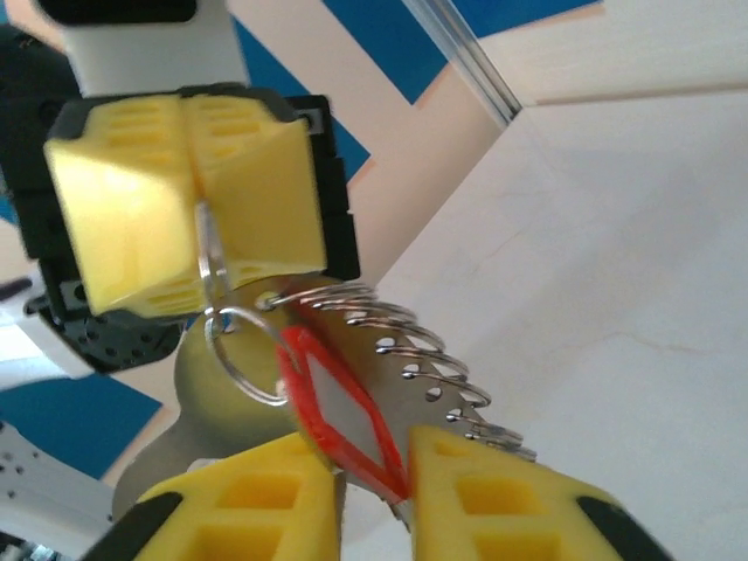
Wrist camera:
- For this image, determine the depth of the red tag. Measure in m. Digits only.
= 0.074
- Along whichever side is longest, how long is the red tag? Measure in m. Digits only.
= 0.032
